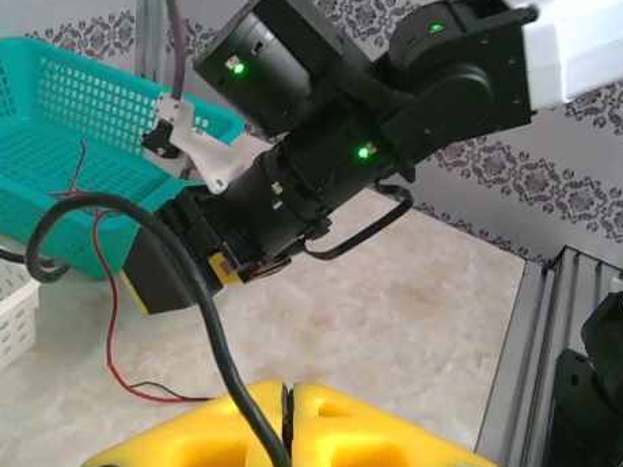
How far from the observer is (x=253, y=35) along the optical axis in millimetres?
258

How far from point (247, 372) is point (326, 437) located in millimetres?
422

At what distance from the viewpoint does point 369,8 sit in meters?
0.718

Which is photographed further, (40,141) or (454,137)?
(40,141)

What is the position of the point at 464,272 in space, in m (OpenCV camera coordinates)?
(0.187, 0.047, 0.665)

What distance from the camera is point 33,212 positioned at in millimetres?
463

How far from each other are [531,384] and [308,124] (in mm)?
396

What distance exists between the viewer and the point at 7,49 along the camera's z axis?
65.2 cm

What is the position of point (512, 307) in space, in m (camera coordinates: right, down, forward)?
(0.232, 0.085, 0.631)

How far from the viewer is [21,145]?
655 mm

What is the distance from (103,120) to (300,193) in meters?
0.469

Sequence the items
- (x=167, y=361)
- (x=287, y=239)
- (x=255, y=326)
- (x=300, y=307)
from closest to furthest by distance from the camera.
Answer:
(x=287, y=239) < (x=167, y=361) < (x=255, y=326) < (x=300, y=307)

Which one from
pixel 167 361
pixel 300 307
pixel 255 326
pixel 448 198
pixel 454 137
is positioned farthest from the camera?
pixel 448 198

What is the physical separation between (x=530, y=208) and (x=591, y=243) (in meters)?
0.091

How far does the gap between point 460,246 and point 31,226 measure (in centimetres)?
50.6

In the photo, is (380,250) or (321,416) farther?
(380,250)

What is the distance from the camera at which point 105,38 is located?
32.17 inches

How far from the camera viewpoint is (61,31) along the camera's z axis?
738 mm

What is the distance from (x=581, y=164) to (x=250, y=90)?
22.37 inches

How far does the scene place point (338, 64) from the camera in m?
0.265

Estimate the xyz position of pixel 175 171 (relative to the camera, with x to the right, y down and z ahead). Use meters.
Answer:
(-0.093, -0.042, 0.359)

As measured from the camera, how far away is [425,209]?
82.6 centimetres
